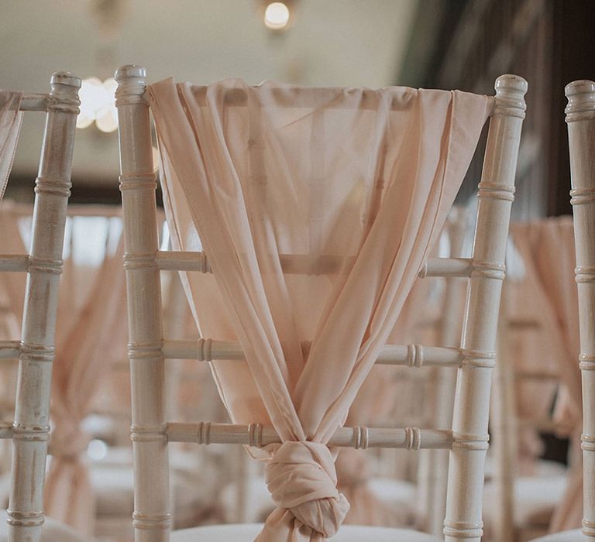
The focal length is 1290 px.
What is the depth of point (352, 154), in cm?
123.1
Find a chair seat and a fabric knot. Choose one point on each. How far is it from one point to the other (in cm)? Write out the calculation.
Chair seat: at (256, 528), depth ≈ 141.5 cm
Fabric knot: at (307, 485), depth ≈ 117.8 cm
Offset in the image plane ≈ 10.2 cm
Depth offset = 141.5 - 117.8 = 23.7 cm
Straight-line distance = √(offset in the image plane² + depth offset²) = √(10.2² + 23.7²) = 25.8 cm
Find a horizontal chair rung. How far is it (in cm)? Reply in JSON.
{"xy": [309, 264], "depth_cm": 123.3}
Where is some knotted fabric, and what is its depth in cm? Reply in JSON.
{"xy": [305, 246], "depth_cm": 123.2}
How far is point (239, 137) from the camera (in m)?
1.23
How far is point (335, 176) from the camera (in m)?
1.23
